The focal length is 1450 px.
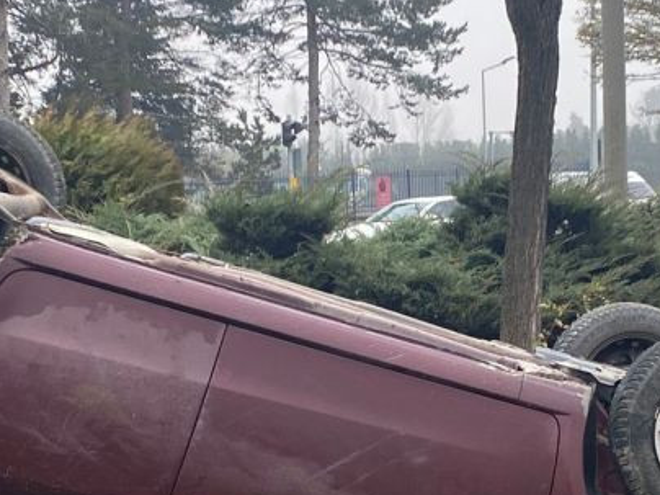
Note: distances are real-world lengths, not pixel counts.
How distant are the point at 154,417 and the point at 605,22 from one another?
44.3 ft

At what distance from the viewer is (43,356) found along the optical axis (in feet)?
15.7

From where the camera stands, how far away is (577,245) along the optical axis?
43.0 feet

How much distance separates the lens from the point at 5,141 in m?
6.01

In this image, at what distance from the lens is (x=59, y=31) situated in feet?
114

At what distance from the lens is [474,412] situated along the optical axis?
194 inches

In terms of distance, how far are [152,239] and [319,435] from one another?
20.6 ft

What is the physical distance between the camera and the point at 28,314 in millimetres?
4816

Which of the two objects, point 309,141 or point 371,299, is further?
point 309,141

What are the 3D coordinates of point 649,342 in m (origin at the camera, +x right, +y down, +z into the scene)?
(1.43, 0.42, 6.41)

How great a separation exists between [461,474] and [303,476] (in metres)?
0.54

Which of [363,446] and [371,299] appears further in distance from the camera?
[371,299]

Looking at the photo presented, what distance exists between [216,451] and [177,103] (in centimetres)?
3326

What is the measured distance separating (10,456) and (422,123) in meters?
51.8

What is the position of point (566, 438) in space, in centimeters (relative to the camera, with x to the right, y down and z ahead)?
(82, 67, 499)

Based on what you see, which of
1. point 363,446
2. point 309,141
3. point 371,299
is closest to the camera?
point 363,446

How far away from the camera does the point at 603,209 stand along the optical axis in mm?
13347

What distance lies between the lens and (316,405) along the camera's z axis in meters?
4.81

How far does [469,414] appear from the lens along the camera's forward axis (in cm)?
493

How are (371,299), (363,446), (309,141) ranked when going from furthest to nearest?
(309,141)
(371,299)
(363,446)

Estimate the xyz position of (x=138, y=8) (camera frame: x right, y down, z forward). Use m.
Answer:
(-5.02, -6.22, 39.06)

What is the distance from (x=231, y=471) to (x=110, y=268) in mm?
795
